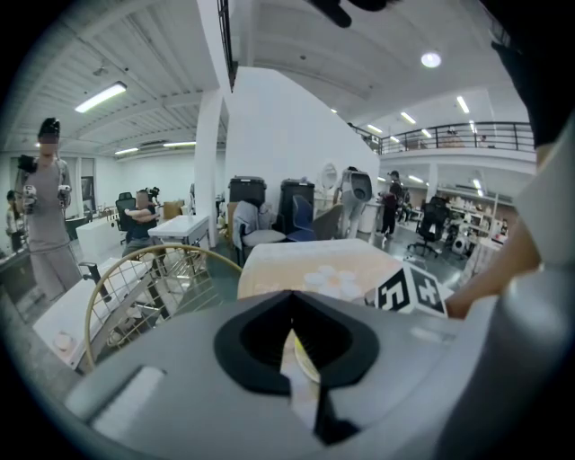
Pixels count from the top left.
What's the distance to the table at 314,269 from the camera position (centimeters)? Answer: 47.0 cm
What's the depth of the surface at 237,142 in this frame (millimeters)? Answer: 2301 mm
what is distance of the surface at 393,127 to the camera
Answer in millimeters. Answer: 5500 mm
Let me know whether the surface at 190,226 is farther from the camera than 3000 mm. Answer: nope
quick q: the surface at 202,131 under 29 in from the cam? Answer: nope
